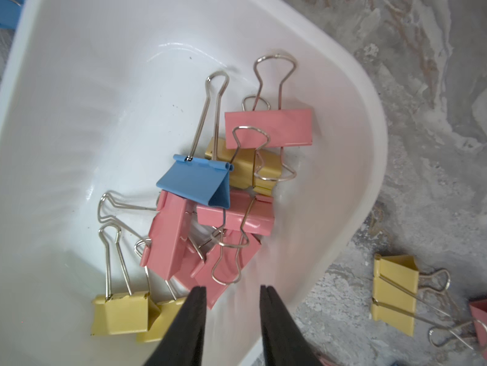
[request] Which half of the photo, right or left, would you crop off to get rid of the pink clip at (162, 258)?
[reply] left
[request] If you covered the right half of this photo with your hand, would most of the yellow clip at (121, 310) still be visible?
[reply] yes
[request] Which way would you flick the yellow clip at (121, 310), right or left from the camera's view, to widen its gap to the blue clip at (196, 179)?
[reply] left
